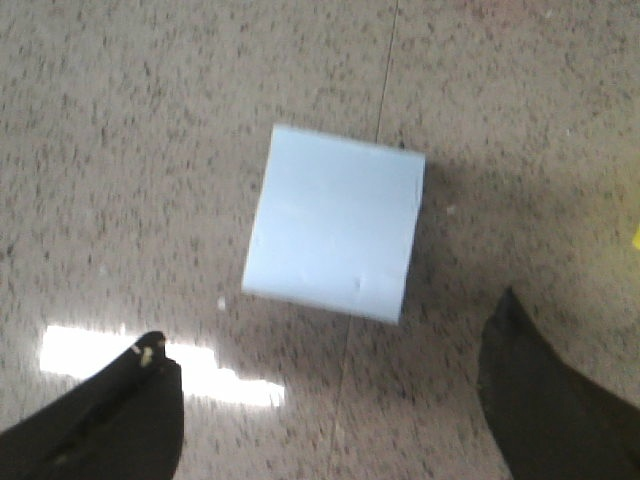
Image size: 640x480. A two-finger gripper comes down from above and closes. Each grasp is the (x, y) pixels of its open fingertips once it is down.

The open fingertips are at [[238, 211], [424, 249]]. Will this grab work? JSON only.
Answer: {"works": true}

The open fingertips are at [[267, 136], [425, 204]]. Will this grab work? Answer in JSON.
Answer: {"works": true}

